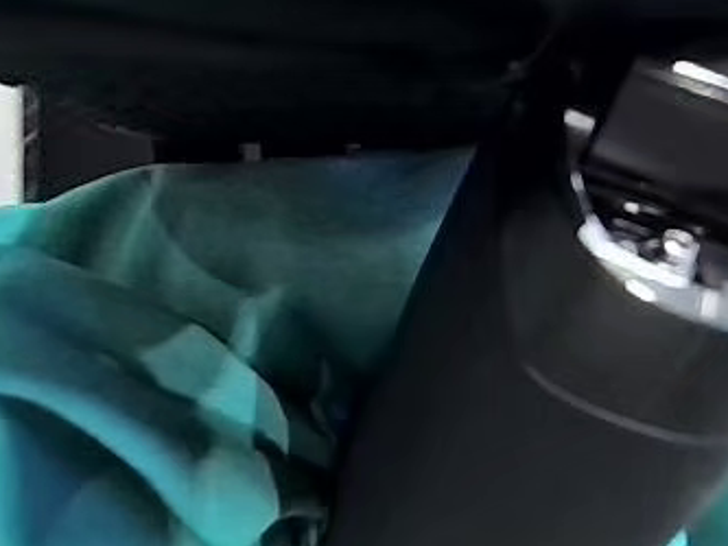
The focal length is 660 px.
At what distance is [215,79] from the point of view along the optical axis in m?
0.067

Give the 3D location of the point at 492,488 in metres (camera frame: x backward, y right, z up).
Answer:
(-0.068, 0.013, -0.022)

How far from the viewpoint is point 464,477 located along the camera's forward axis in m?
0.069

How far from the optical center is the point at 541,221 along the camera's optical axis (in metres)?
0.059

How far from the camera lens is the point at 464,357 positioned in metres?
0.067

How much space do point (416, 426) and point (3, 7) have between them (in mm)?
56

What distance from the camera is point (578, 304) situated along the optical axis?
5.7 centimetres

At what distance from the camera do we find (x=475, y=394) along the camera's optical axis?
0.216 ft

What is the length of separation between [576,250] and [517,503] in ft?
0.090

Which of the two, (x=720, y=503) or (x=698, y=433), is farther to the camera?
(x=720, y=503)

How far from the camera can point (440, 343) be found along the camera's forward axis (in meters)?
0.071

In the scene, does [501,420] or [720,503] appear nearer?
[501,420]

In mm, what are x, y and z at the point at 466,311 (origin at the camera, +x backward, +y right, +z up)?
(-67, 10, -4)

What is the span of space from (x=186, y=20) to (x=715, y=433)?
59 mm

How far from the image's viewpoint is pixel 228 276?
87 mm

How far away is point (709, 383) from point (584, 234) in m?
0.017

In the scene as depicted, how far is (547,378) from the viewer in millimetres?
61

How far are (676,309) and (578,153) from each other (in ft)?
0.054

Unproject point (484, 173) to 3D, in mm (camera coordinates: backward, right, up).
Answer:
(-69, 13, 10)

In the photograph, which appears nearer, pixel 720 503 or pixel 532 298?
pixel 532 298
